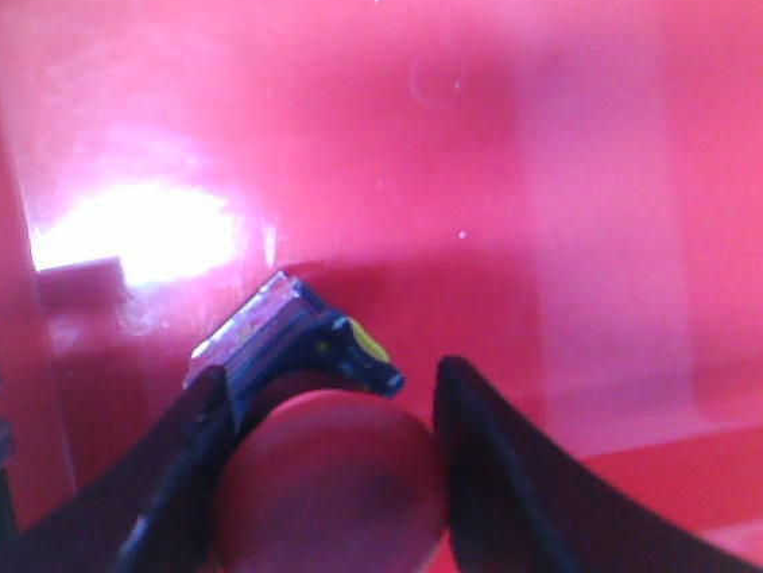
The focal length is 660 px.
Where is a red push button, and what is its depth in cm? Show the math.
Position in the image: (336, 476)
Edge pixels: (223, 475), (444, 475)
Apparent size = 444 - 223 = 221 px
True size ~ 3.3 cm
Distance from the camera = focal length * true size / apparent size = 660 * 3.3 / 221 = 9.9 cm
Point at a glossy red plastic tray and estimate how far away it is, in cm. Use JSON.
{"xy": [374, 101], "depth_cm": 17.4}
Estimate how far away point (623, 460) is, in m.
0.183
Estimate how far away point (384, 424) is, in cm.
9.9
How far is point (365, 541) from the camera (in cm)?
9.6
